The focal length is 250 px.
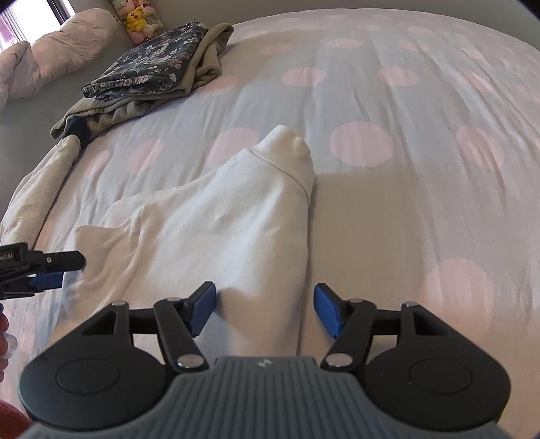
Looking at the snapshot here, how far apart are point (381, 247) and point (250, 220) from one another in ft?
0.34

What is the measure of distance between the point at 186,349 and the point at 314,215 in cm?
16.9

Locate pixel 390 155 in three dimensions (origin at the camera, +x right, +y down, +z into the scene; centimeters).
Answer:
(12.4, -7.1, 22.5)

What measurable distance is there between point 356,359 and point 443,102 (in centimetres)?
35.4

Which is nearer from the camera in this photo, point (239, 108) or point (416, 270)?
point (416, 270)

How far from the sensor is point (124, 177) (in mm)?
326

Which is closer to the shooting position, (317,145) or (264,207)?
(264,207)

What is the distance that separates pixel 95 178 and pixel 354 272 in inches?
16.41

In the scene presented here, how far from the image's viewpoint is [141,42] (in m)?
1.36

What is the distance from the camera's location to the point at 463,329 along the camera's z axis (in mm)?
130

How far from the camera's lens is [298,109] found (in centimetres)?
29.8

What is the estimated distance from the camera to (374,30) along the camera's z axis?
17.20 inches

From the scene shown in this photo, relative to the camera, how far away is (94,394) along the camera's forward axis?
0.04 meters

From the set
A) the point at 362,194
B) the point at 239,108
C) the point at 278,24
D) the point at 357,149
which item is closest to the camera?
the point at 362,194

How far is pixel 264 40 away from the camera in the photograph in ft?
1.66

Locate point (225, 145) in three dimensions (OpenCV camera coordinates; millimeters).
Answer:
(-50, -98, 295)

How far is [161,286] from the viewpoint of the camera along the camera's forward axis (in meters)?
0.17

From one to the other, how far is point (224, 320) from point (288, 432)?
104 mm

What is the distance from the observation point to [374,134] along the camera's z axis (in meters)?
0.24

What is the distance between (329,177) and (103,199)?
310 mm

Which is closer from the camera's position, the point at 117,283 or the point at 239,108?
the point at 117,283

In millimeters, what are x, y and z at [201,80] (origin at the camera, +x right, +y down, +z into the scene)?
(-124, -279, 419)

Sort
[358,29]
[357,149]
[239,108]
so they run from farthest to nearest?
1. [358,29]
2. [239,108]
3. [357,149]
